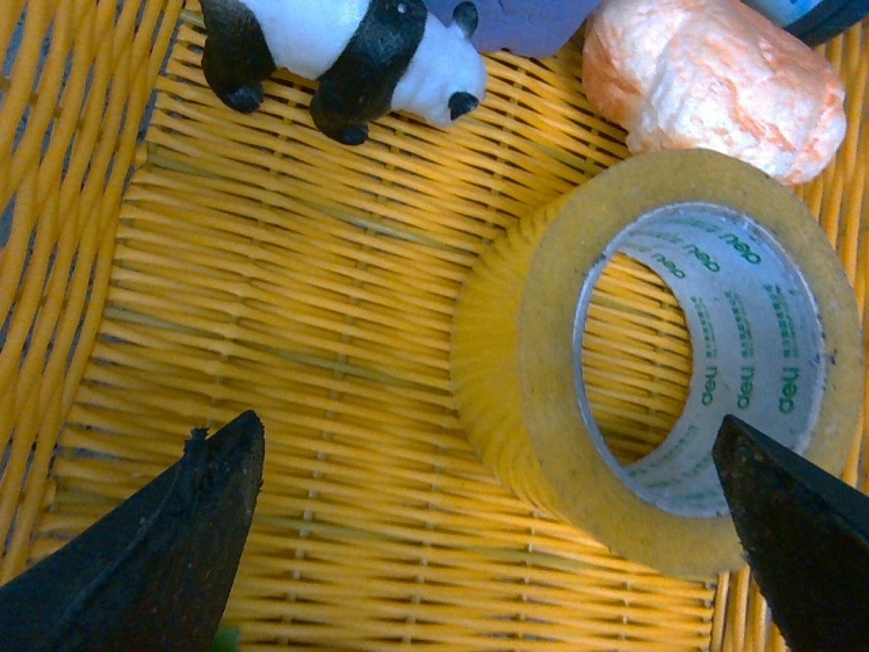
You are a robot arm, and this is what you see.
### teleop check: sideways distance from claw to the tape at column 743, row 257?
80 mm to the right

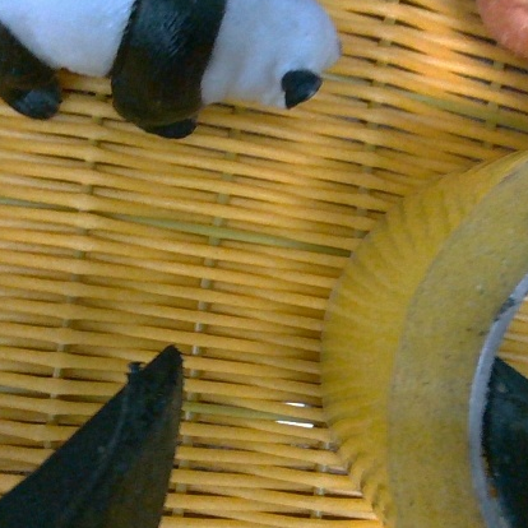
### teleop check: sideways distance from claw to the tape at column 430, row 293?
15 mm to the right

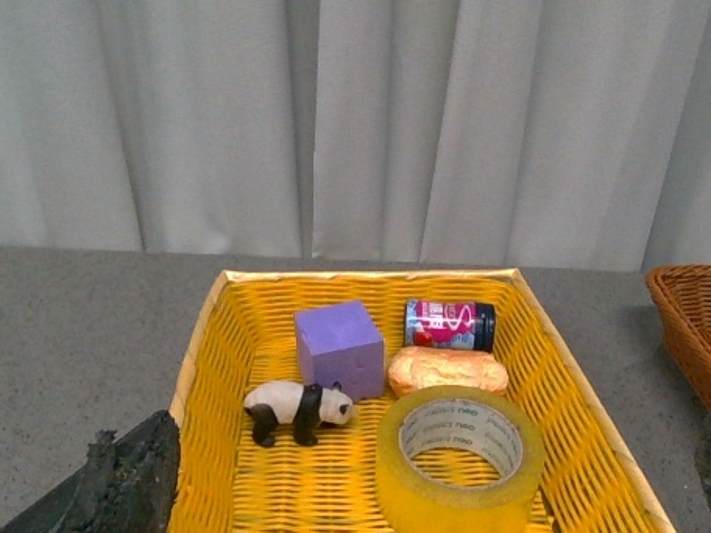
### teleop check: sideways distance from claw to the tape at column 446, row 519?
33 mm to the right

